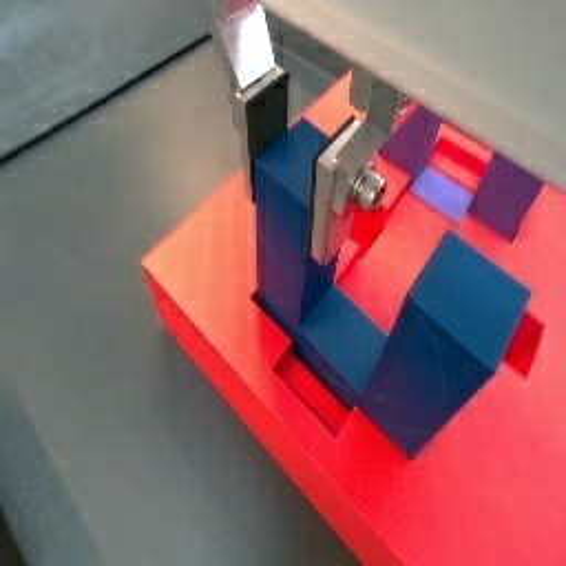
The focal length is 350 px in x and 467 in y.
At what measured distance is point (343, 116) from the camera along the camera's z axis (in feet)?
0.920

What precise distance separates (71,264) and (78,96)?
0.164m

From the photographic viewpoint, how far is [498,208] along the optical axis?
0.217 metres

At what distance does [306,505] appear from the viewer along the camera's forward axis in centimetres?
19.8

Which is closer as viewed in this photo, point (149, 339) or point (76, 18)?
point (149, 339)

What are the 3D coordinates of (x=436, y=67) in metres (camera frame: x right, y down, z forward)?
(0.031, -0.032, 0.067)

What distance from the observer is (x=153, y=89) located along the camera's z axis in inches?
15.20

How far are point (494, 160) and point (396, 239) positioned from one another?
6.6cm

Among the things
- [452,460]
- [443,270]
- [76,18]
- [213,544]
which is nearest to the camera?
[443,270]

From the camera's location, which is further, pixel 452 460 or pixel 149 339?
pixel 149 339

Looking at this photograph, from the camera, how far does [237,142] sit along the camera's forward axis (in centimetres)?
34.7

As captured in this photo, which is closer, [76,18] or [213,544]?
[213,544]

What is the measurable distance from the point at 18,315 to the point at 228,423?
0.557 feet

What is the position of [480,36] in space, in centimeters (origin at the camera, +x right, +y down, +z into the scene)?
(3.6, -3.3, 6.0)

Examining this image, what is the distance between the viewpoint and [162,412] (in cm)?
22.1

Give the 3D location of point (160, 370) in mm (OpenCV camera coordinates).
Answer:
(-79, 45, 234)

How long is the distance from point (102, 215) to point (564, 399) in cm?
33.4

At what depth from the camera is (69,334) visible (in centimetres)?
24.4

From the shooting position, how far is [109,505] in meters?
0.196

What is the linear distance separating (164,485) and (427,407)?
0.498 ft

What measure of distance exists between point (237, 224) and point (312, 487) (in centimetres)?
12.5

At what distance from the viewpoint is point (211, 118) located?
1.196 ft

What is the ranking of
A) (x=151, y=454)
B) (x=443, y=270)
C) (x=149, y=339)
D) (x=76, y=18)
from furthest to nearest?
1. (x=76, y=18)
2. (x=149, y=339)
3. (x=151, y=454)
4. (x=443, y=270)
